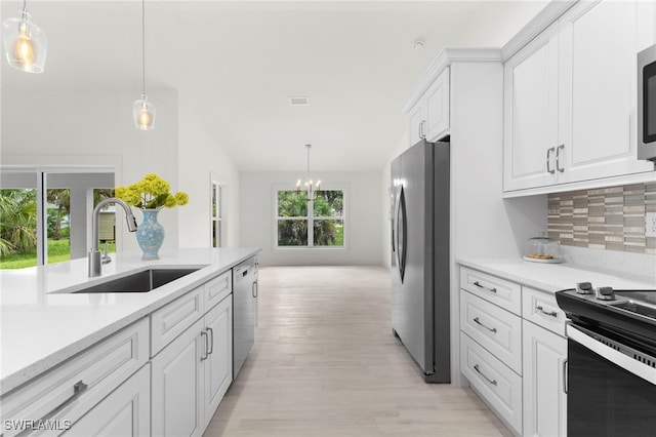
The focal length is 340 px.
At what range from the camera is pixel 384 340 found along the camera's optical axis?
10.6ft

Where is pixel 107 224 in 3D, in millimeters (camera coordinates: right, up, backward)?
(-3162, -81, -4887)

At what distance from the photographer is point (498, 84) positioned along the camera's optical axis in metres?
2.40

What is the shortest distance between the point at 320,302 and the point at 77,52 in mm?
4206

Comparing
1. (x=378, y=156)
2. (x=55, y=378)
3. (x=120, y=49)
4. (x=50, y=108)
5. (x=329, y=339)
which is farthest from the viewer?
(x=378, y=156)

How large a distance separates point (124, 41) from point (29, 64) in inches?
95.6

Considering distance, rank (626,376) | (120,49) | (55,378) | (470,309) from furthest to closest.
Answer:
1. (120,49)
2. (470,309)
3. (626,376)
4. (55,378)

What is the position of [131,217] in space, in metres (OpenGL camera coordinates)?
(-0.97, 0.00, -1.68)

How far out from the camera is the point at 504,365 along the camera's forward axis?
181 centimetres

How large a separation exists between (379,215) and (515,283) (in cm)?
675

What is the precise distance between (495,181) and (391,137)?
4.31m

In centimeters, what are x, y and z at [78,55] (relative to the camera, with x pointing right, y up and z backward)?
(-291, 190, -399)

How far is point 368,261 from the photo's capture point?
845cm

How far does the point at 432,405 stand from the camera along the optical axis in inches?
83.2

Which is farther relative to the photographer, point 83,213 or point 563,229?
point 83,213

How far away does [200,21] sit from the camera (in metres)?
3.57

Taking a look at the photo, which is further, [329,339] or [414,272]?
[329,339]

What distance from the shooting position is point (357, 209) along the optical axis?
8.48 m

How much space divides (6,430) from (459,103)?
2.62 metres

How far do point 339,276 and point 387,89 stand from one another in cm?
358

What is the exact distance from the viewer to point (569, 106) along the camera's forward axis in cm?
174

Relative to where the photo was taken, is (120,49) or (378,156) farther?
(378,156)

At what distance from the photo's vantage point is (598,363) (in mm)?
1052
